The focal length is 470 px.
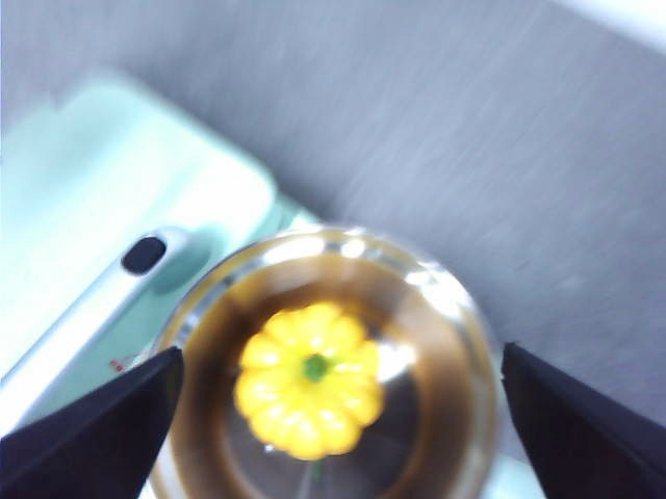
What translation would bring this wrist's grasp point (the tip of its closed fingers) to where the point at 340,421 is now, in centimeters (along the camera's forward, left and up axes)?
(10.4, 0.1, -5.4)

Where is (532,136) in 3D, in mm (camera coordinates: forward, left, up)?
(418, -169, 99)

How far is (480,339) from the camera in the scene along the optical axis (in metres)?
0.20

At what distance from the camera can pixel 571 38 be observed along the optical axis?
18.03 inches

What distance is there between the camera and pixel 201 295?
21.2 cm

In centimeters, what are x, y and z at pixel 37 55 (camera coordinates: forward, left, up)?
(42.9, 27.7, 17.6)

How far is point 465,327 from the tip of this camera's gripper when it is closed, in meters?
0.10

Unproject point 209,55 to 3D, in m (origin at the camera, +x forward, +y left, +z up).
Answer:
(0.437, 0.122, 0.179)

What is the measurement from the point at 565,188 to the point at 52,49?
1.561 feet

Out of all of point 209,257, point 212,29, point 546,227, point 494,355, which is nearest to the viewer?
point 494,355

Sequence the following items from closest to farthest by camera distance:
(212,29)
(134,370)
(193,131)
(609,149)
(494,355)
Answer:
1. (134,370)
2. (494,355)
3. (193,131)
4. (609,149)
5. (212,29)

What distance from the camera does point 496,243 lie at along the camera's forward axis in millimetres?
381

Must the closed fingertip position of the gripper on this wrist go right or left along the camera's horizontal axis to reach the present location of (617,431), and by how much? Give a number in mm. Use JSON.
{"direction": "right", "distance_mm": 45}

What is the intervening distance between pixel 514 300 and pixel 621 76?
255mm

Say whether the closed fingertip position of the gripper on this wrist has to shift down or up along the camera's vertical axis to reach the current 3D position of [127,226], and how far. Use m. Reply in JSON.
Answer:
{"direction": "up", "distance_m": 0.042}

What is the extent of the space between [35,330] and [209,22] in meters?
0.33

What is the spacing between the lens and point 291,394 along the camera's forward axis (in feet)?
0.75

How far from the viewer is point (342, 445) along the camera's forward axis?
22.8 centimetres

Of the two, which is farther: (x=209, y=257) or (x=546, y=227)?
(x=546, y=227)

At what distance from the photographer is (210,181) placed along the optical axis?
0.935 feet

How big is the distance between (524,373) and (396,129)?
1.107 feet

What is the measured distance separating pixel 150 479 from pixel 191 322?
0.06 m

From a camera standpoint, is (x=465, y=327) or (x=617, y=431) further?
(x=465, y=327)

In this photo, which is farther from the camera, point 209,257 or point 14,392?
point 209,257

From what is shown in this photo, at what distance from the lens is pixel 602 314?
1.190ft

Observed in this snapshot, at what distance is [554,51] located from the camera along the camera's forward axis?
0.45 m

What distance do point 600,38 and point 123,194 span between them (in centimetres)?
45.7
